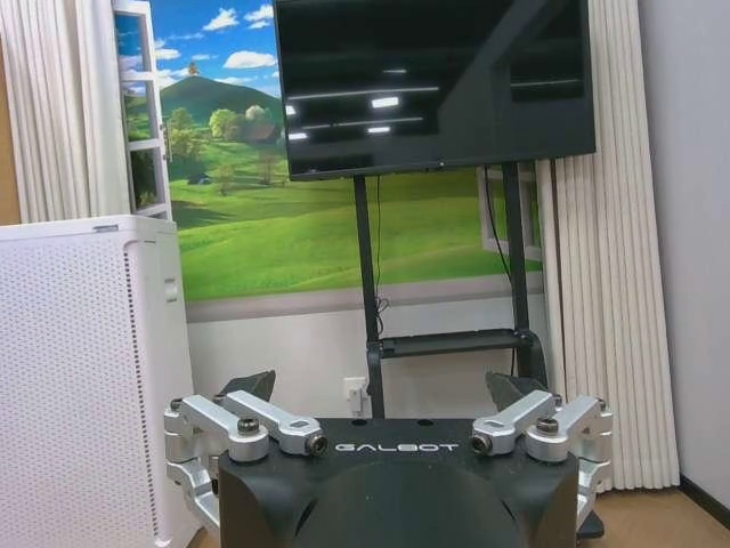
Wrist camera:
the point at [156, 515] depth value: 1.2m
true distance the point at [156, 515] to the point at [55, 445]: 0.3m
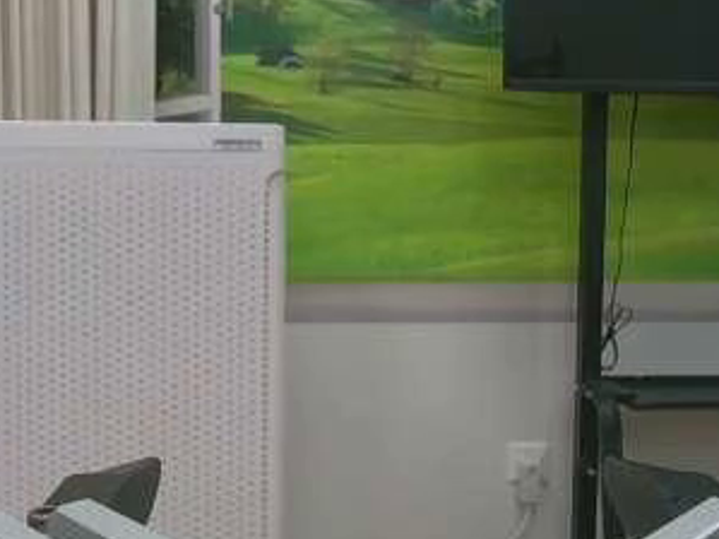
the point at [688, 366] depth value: 2.0m
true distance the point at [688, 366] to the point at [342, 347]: 0.7m
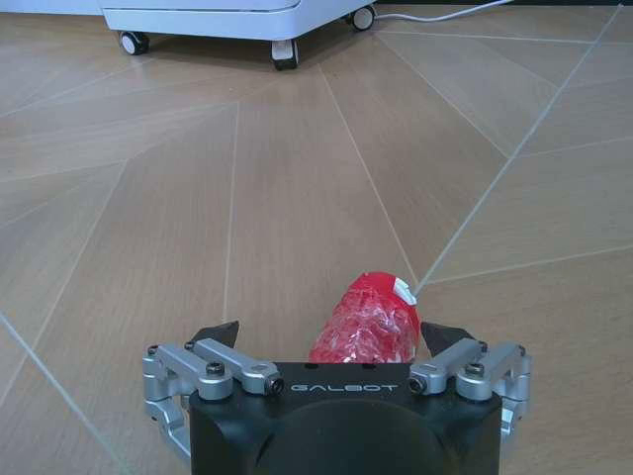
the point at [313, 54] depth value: 0.7m
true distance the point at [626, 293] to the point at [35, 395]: 0.4m
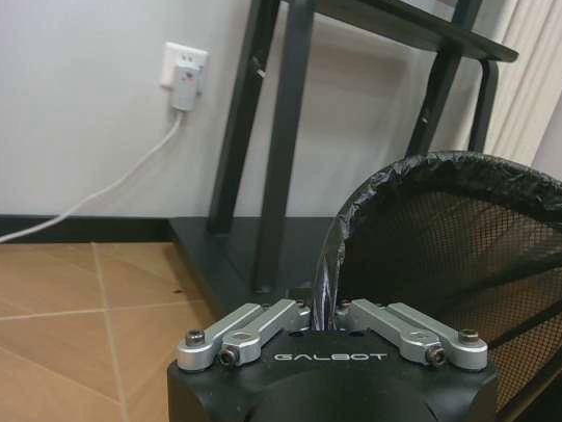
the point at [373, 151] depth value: 1.1m
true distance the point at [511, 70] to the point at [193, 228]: 0.9m
